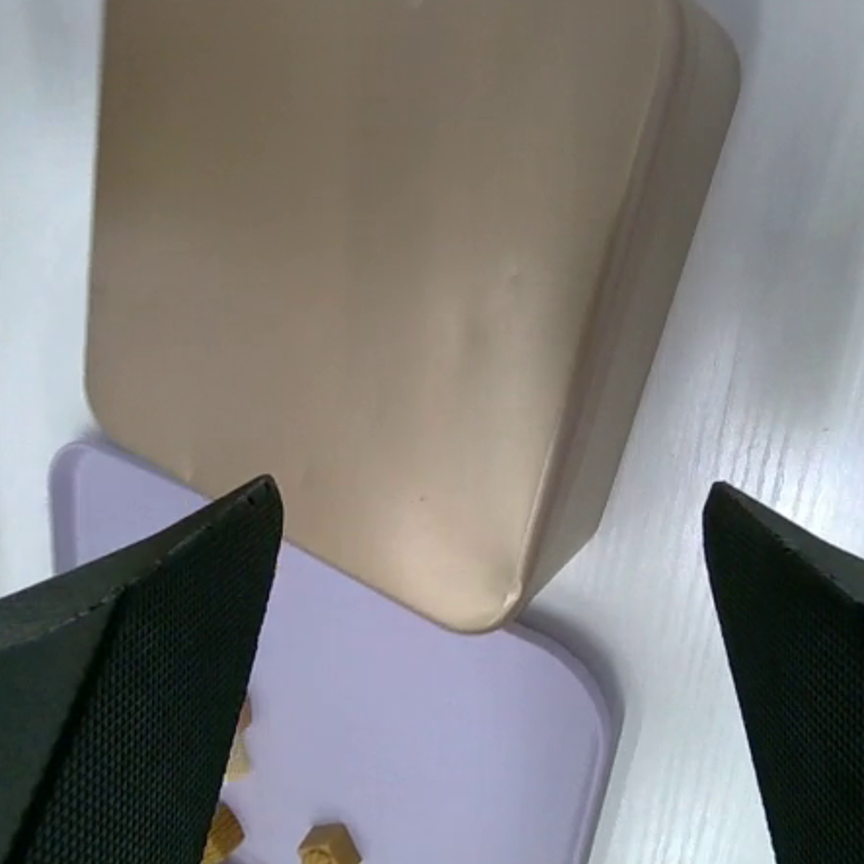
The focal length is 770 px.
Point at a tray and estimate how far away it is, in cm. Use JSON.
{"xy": [465, 722], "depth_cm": 30.8}
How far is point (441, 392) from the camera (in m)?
0.204
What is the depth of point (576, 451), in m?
0.201
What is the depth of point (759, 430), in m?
0.231
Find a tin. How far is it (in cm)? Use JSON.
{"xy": [387, 272], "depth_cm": 20.4}
